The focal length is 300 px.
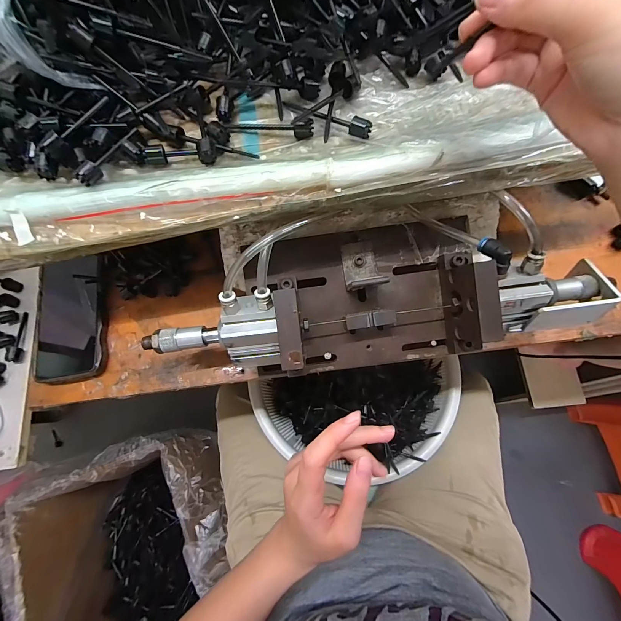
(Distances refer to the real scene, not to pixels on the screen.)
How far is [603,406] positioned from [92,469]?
130.0 centimetres

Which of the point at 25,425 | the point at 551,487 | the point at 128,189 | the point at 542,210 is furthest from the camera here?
the point at 551,487

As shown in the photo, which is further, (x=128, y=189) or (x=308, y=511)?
(x=128, y=189)

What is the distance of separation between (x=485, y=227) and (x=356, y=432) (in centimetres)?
27.9

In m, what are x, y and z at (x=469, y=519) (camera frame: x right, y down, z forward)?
(0.219, 0.287, 0.406)

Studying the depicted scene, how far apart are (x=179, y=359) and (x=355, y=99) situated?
1.078 feet

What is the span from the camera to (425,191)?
258mm

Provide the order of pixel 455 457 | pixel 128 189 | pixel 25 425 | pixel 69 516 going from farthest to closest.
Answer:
pixel 69 516
pixel 455 457
pixel 25 425
pixel 128 189

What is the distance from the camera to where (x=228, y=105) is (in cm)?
27.2

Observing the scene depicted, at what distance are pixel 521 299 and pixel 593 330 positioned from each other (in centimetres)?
17.2

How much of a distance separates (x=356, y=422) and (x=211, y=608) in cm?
23.8

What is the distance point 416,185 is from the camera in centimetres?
25.4

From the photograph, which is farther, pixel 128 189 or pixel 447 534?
pixel 447 534

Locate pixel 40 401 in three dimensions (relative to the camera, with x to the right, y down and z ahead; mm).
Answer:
(-315, 107, 352)

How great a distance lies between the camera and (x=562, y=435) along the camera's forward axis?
38.32 inches

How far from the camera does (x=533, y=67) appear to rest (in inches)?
7.50

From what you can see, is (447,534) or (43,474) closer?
(447,534)

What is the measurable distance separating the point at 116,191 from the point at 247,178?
10.6 centimetres

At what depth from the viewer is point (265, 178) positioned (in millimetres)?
240

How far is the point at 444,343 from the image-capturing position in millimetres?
338

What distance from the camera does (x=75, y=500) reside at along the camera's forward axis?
0.617m

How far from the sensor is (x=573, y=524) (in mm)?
880

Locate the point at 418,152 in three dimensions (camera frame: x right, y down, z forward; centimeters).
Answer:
(8.5, -12.4, 24.4)
